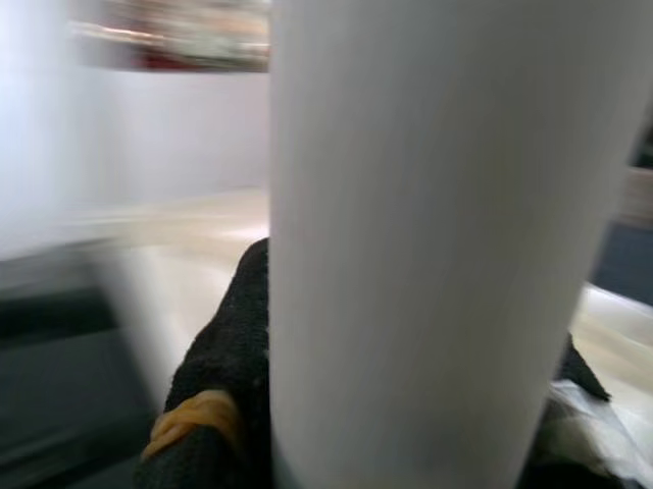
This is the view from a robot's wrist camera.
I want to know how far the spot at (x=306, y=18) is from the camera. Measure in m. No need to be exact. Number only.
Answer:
0.05
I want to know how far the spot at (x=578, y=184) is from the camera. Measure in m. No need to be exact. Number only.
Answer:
0.05
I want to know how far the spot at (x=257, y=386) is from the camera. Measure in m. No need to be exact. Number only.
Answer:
0.06
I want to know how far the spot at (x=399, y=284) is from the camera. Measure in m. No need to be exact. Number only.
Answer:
0.05
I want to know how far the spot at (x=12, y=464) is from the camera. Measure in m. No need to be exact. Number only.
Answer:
0.22
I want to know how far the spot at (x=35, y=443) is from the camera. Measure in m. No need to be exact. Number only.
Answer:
0.23
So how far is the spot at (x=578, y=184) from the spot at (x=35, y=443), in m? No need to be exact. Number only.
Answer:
0.30
